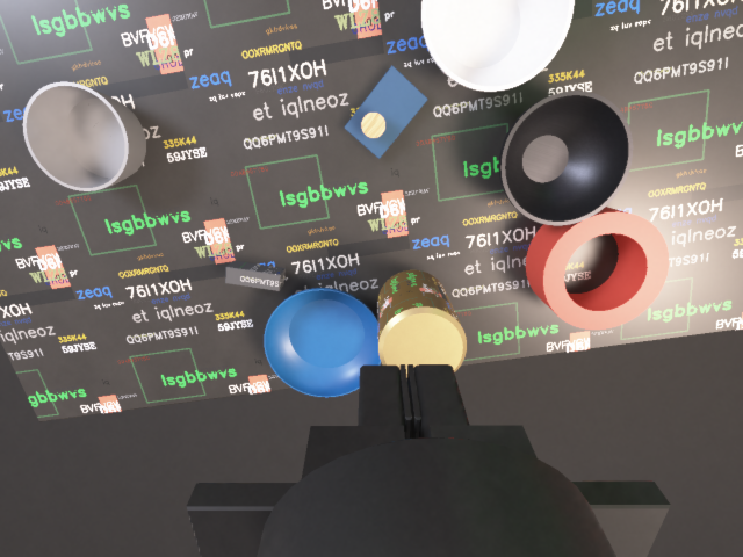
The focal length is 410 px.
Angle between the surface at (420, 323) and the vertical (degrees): 90 degrees
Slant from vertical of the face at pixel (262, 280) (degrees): 90 degrees
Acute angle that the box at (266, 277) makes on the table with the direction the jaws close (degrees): 9 degrees
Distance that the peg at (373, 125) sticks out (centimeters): 1.2 centimeters
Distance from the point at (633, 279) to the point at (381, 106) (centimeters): 29.3 centimeters
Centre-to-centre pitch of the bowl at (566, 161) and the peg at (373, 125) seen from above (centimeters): 16.7 centimeters
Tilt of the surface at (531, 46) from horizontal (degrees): 60 degrees
